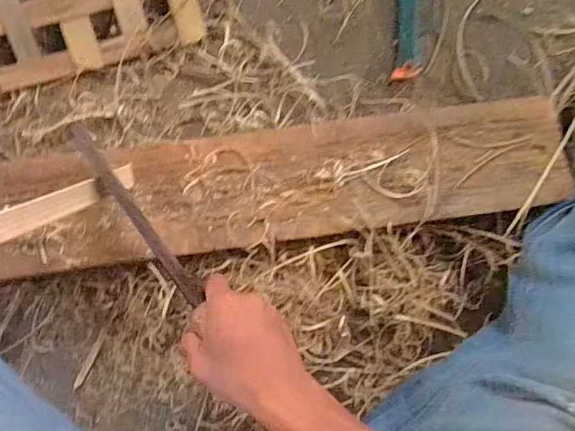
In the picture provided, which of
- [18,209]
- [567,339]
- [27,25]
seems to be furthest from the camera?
[27,25]

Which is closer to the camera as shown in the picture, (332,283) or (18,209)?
(18,209)

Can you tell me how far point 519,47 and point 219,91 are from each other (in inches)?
13.35

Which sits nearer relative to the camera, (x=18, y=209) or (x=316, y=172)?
(x=18, y=209)

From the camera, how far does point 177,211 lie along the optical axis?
0.442 m

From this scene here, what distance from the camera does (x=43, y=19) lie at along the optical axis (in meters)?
0.453

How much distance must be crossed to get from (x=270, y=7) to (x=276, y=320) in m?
0.333

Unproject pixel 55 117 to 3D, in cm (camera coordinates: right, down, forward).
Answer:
(-24.4, -10.3, 47.2)

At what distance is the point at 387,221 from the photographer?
18.03 inches

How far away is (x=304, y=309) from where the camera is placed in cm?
49.6

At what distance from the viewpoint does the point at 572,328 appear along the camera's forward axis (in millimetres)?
394

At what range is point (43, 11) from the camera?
0.451 meters

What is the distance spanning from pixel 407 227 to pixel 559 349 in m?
0.164

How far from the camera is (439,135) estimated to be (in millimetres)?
471

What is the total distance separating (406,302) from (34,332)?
1.296ft

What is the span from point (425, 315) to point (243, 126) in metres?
0.279

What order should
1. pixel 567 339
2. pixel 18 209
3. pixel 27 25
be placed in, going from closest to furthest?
pixel 18 209 → pixel 567 339 → pixel 27 25

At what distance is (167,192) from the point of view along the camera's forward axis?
44.3cm

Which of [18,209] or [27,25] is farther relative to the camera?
[27,25]

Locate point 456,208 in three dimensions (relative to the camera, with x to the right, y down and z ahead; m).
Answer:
(0.165, -0.007, 0.466)

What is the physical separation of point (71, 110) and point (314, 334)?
352 mm

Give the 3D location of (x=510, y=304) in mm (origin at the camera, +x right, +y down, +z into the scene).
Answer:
(209, 83, 450)

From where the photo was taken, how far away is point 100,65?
0.472 metres
